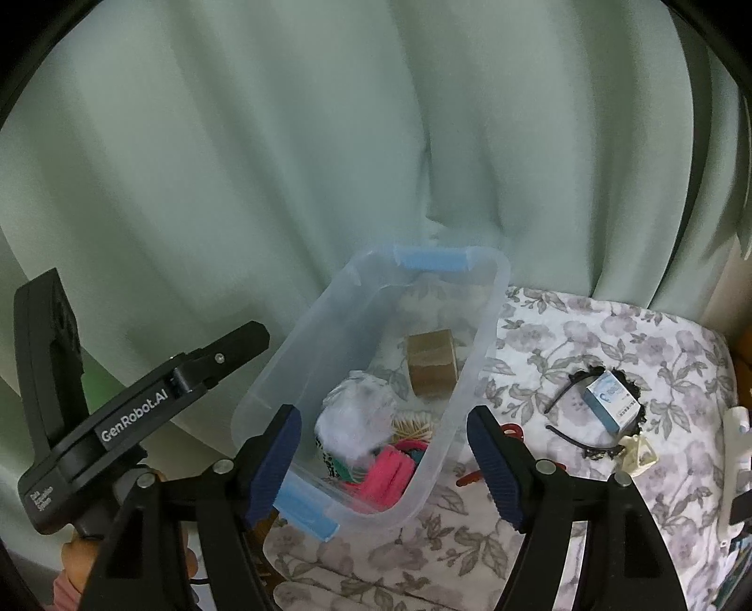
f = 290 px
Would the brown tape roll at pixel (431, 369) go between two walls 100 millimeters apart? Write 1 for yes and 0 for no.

1

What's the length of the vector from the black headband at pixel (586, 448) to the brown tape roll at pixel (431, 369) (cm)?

Around 22 centimeters, point to point.

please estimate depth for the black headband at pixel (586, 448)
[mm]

Roughly 251 millimeters from the viewpoint.

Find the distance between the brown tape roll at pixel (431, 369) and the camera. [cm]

The depth is 33 centimeters.

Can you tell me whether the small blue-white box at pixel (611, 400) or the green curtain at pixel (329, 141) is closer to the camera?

It looks like the small blue-white box is nearer.

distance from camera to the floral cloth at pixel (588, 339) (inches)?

Roughly 14 inches.

